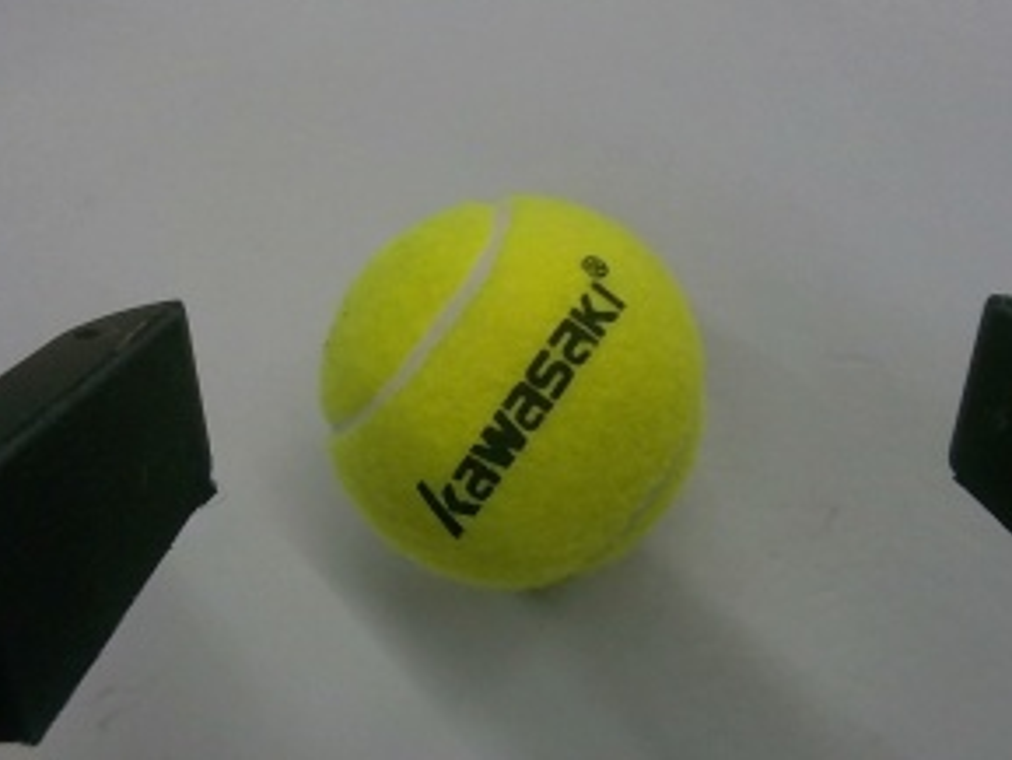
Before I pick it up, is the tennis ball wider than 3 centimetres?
yes
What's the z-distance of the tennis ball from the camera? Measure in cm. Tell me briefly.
Estimated at 10.6 centimetres.
